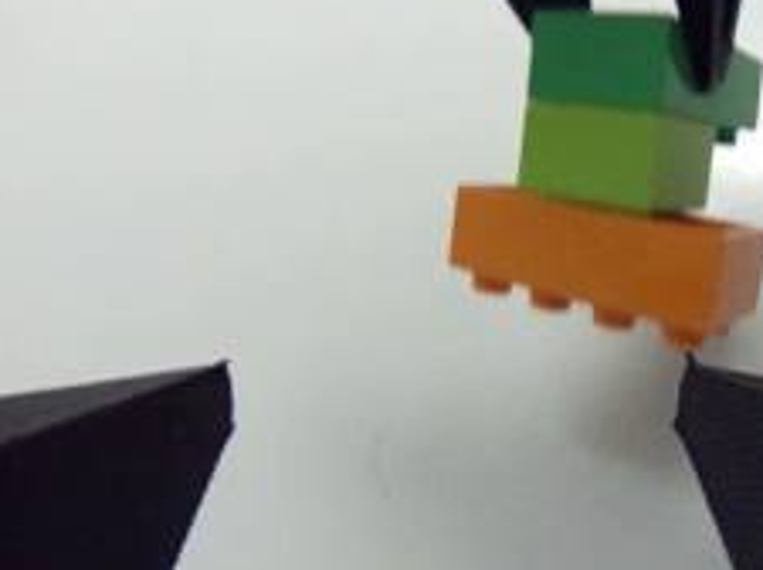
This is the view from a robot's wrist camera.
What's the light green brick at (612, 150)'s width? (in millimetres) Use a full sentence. The real-world width of the light green brick at (612, 150) is close to 19 millimeters.
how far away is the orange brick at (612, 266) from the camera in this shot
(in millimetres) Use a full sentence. The orange brick at (612, 266) has a depth from the camera of 146 millimeters.
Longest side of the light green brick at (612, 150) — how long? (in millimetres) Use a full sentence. A ruler laid along the light green brick at (612, 150) would read about 40 millimeters.
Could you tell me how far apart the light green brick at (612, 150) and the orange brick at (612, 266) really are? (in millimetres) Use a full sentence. The distance of the light green brick at (612, 150) from the orange brick at (612, 266) is about 22 millimeters.
